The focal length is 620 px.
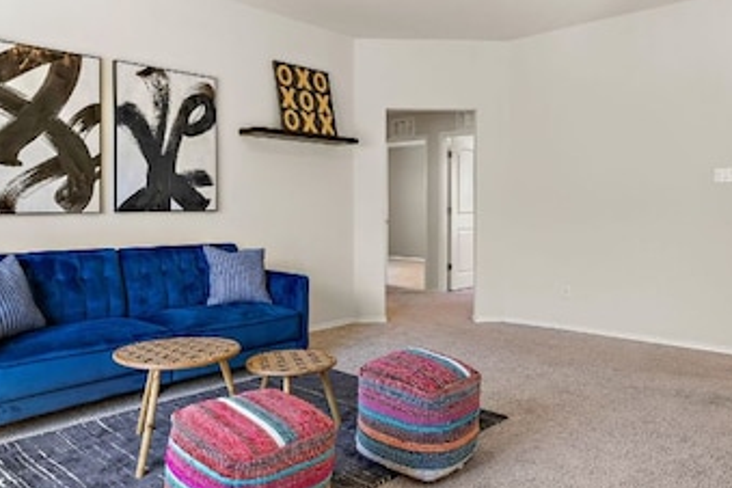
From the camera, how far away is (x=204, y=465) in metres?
1.88

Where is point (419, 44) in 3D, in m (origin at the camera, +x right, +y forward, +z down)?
(0.52, 5.82, -1.92)

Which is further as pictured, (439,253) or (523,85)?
(439,253)

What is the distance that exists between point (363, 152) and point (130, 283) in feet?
8.67

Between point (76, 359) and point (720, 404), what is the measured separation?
3.44 meters

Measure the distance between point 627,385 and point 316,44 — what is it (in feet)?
12.3

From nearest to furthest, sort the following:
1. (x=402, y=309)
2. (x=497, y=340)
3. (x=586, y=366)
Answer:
(x=586, y=366) → (x=497, y=340) → (x=402, y=309)

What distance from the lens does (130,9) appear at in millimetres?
4207

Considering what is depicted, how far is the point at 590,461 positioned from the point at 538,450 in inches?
9.0

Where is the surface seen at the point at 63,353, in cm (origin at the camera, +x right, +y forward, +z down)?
(-147, 308, 53)

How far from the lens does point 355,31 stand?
18.3ft

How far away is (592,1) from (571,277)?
2344 millimetres

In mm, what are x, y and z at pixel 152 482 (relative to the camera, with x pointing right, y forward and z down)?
(-847, 2518, 944)

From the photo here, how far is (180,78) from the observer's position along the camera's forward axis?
4.49 metres

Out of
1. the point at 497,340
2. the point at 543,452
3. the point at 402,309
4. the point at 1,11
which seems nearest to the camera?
the point at 543,452

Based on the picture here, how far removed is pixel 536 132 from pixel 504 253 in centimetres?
118

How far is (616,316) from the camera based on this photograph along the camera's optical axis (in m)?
5.26

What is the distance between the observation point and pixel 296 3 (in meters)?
4.82

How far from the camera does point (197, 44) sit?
15.1 feet

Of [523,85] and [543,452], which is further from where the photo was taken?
[523,85]

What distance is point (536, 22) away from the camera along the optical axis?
17.2ft

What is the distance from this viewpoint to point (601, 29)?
5.22 meters

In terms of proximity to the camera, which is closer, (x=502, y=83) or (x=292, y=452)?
(x=292, y=452)
